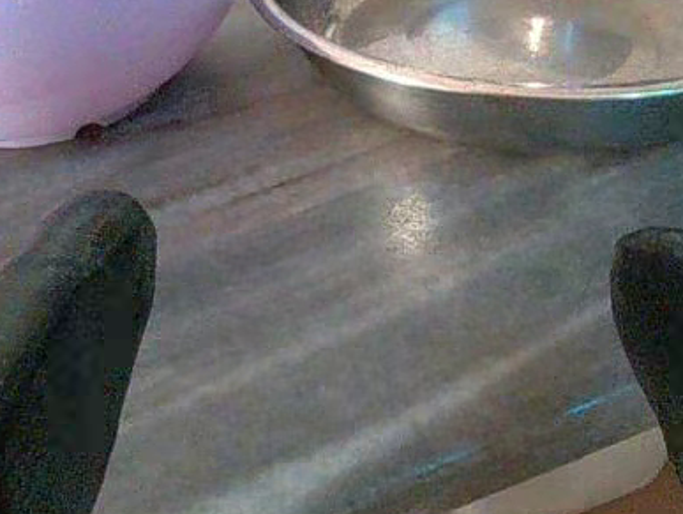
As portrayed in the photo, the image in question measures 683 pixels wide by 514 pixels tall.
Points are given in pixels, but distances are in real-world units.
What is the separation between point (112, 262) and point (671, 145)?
0.463 ft

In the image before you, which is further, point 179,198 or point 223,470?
point 179,198

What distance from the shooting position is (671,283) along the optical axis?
0.088m

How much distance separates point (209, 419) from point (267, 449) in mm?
12

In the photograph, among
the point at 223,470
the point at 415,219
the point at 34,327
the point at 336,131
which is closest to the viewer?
the point at 34,327

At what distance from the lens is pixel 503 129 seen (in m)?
0.158

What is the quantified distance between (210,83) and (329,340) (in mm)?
103

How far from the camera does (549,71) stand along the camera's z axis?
200 mm

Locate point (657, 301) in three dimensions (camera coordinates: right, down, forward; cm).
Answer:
(4.0, 0.6, 9.2)

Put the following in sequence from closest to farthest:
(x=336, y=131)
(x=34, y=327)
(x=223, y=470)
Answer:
1. (x=34, y=327)
2. (x=223, y=470)
3. (x=336, y=131)

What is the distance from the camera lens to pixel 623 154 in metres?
0.171

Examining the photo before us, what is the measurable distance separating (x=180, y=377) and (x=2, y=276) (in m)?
0.063

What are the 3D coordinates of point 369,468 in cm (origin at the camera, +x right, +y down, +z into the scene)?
(0.5, 3.5, 12.3)

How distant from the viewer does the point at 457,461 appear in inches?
4.93

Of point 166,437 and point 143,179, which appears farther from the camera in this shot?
point 143,179

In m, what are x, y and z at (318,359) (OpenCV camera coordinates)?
(-0.004, 0.019, 0.137)

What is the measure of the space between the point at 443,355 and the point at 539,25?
0.128 m

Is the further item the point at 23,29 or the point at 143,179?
the point at 143,179

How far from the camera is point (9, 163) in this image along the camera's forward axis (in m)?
0.191

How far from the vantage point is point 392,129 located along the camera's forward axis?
185 millimetres

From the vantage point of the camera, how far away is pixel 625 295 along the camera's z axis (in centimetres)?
10.1

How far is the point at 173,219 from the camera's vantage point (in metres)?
0.168
